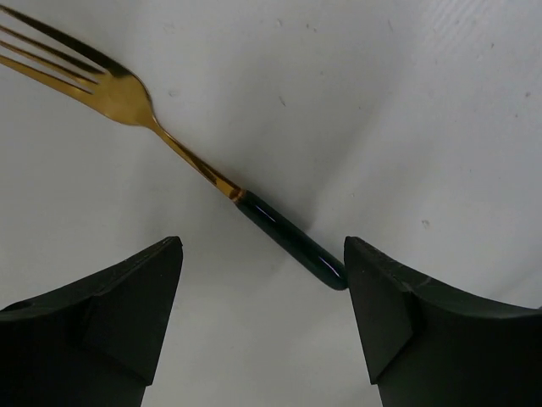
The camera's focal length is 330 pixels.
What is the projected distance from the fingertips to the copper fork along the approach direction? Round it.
4 centimetres.
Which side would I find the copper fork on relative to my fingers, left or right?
Left.
